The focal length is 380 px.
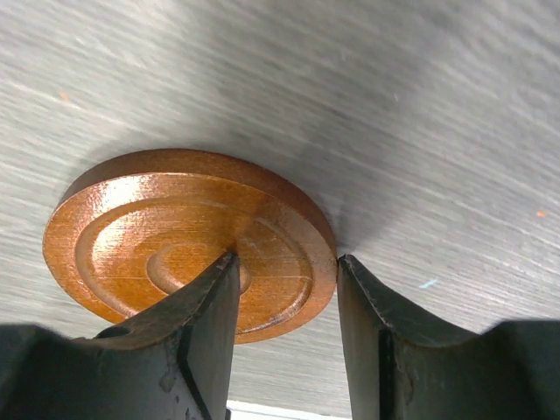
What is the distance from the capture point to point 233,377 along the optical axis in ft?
0.81

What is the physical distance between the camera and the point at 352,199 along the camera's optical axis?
5.18 inches

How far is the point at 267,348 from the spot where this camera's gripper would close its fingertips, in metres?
0.09

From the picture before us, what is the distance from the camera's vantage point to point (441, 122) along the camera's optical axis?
110 millimetres

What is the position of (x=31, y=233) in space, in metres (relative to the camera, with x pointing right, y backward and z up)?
(-0.095, -0.148, -0.009)

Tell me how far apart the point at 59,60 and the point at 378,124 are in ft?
0.29

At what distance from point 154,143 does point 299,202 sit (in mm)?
49

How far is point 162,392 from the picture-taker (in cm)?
5.9

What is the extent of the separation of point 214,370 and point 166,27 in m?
0.08

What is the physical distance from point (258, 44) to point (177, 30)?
0.065ft

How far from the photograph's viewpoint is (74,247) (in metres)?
0.14

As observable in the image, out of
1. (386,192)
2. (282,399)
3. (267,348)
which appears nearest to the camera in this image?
(386,192)

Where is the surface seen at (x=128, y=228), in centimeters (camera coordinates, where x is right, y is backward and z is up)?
(-5.3, -13.4, -0.7)

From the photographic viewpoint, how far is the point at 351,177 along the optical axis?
125mm

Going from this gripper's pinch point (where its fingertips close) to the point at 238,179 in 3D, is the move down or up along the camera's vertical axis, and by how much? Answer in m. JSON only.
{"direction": "up", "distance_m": 0.029}

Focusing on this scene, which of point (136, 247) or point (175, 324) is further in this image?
point (136, 247)

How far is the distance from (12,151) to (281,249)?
92 millimetres

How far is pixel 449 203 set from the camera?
0.434 feet

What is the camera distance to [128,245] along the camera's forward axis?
141 millimetres

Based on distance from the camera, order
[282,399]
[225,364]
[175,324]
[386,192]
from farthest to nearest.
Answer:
[282,399]
[386,192]
[225,364]
[175,324]

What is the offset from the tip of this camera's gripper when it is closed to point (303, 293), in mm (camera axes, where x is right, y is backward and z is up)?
(6, -7, -15)

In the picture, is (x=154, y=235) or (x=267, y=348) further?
(x=267, y=348)

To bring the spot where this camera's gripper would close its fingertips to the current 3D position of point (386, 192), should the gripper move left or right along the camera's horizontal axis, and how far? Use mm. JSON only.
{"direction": "right", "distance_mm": 33}

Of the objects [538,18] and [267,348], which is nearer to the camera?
[538,18]

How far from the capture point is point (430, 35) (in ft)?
0.30

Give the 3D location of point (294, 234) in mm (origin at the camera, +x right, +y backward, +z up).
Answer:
(5, -133, -8)

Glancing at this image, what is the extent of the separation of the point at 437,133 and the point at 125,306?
142 millimetres
